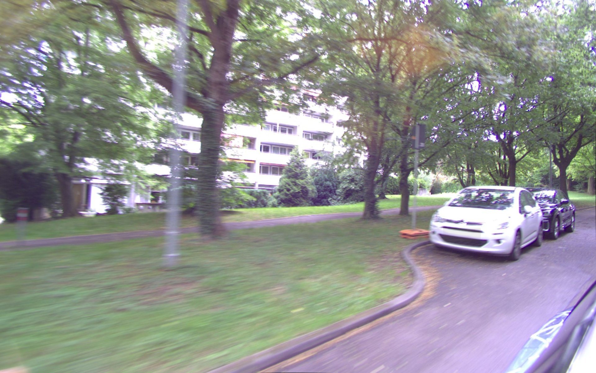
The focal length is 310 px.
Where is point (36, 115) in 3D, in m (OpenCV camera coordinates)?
(-13.64, -3.42, 16.33)

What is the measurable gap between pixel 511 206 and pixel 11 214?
965 inches

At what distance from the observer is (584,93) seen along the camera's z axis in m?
13.3

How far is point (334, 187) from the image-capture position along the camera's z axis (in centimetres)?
3260

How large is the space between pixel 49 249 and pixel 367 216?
1038 centimetres

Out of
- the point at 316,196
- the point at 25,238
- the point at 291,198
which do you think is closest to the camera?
the point at 25,238

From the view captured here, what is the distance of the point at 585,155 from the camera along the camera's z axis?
1242 inches

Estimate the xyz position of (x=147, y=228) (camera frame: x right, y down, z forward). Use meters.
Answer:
(-5.41, 1.63, 11.39)

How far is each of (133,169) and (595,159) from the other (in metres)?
43.3

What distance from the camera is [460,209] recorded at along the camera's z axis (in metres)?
6.86

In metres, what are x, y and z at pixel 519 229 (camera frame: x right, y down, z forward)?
(4.69, 0.94, 6.40)

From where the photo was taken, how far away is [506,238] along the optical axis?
238 inches

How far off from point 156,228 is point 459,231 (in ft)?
33.0

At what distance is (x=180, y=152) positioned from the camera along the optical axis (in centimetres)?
519

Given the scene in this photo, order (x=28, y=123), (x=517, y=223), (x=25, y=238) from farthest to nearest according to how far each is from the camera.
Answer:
(x=28, y=123) > (x=25, y=238) > (x=517, y=223)

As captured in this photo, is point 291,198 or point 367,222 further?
point 291,198

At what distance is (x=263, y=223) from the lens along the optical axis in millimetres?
13085

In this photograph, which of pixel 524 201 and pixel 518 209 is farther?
pixel 524 201

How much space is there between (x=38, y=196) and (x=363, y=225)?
19781 mm

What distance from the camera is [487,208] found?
6.67m

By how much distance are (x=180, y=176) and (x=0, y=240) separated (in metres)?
7.73

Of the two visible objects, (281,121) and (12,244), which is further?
(281,121)

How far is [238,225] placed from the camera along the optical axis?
12239 mm
